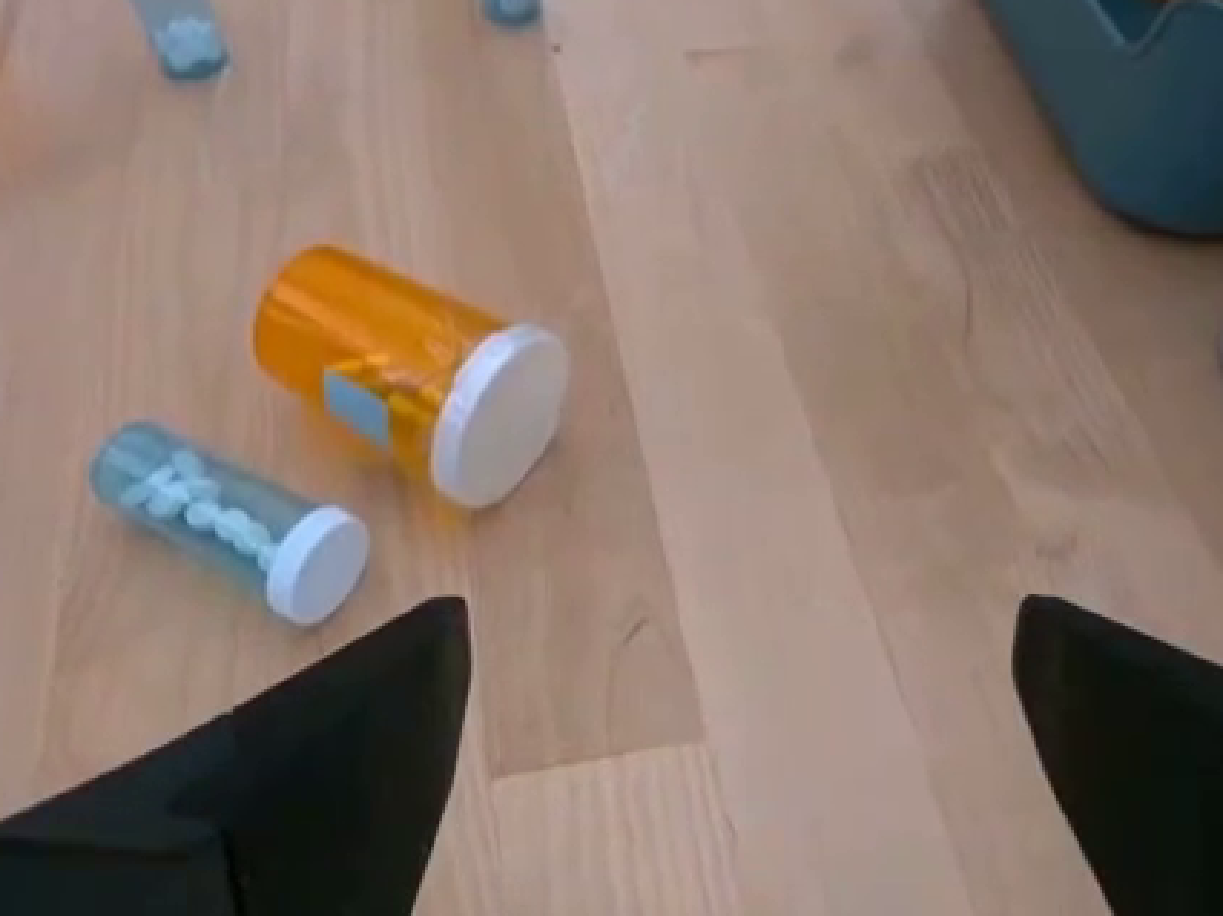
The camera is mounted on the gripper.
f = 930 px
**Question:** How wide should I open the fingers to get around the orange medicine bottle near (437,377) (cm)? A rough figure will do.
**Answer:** 4 cm.

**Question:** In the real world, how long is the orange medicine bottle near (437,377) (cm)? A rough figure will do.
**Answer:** 8 cm.

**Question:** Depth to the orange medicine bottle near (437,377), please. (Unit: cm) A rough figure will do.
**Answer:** 20 cm.

